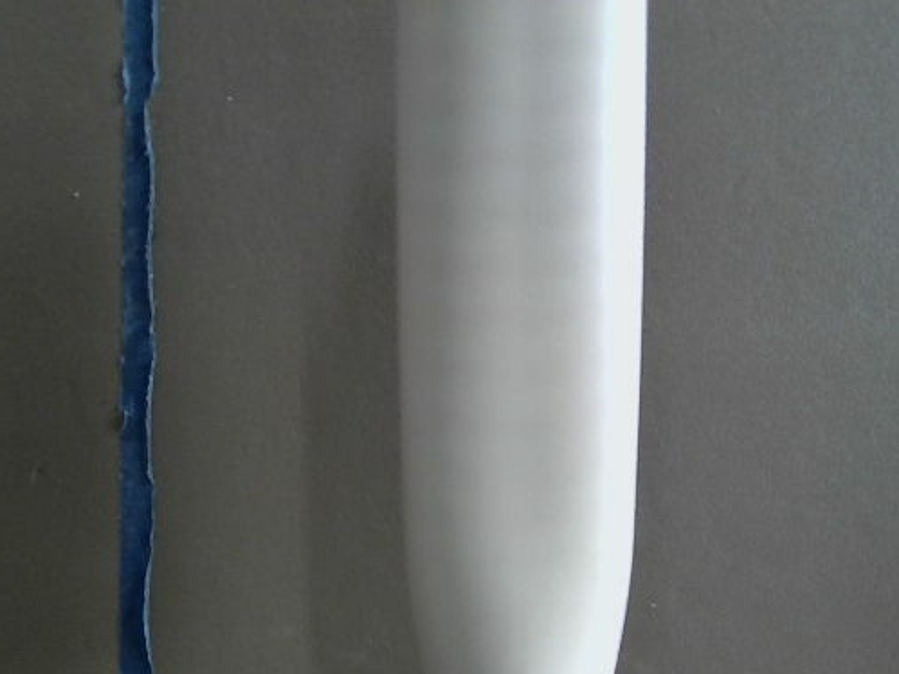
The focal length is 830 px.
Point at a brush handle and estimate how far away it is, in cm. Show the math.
Location: (519, 91)
Opposite edges: (404, 432), (635, 432)
Size in the image = 635 - 404 = 231 px
Actual size: about 3.8 cm
Depth = focal length * actual size / size in the image = 830 * 3.8 / 231 = 13.7 cm
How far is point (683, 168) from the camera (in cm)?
22.7
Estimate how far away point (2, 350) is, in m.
0.234
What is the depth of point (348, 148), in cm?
22.8
